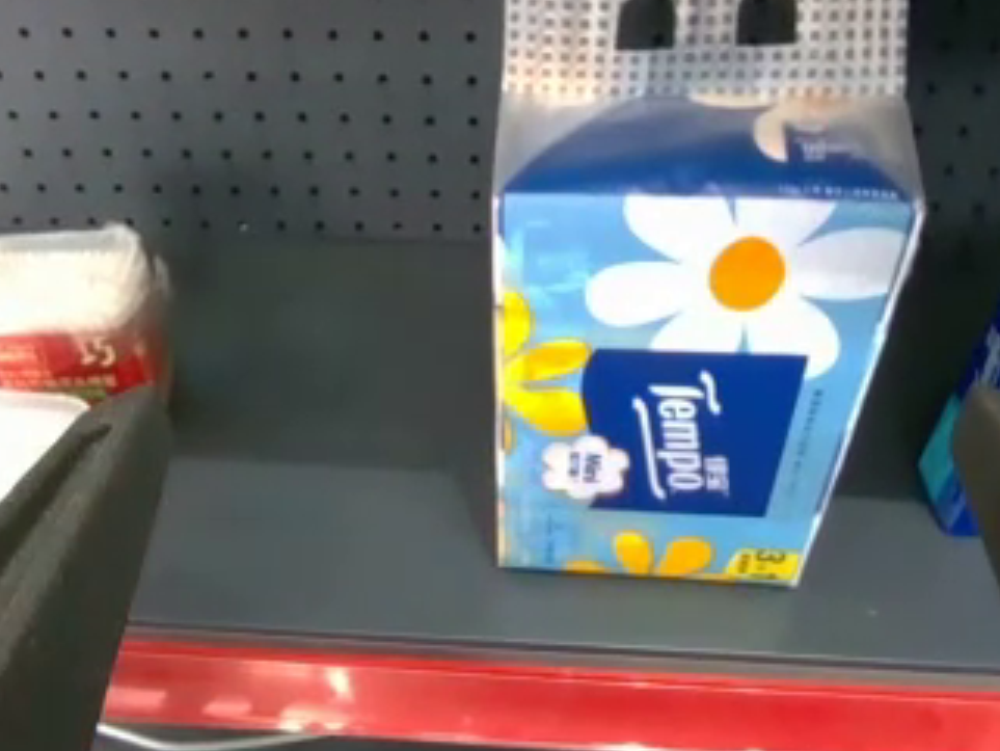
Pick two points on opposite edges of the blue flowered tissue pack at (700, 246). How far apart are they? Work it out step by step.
Physical size ≈ 13.3 cm
Edges: (496, 246), (914, 246)
Apparent size = 914 - 496 = 418 px
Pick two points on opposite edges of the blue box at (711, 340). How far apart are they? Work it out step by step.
Physical size ≈ 13.2 cm
Edges: (497, 337), (881, 343)
Apparent size = √((881 - 497)² + (343 - 337)²) = 384 px
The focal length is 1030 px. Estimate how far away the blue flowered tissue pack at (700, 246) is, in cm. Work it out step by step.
Distance = focal length × physical size / apparent size = 1030 × 13.3 / 418 = 32.8 cm
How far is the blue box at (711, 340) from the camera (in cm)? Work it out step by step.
Distance = focal length × physical size / apparent size = 1030 × 13.2 / 384 = 35.4 cm
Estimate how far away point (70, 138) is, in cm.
61.1
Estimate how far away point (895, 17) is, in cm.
33.2
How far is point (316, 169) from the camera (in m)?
0.610
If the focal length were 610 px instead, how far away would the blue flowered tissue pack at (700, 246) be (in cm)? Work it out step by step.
Distance = focal length × physical size / apparent size = 610 × 13.3 / 418 = 19.4 cm
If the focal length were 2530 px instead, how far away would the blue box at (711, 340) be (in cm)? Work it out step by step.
Distance = focal length × physical size / apparent size = 2530 × 13.2 / 384 = 87.0 cm
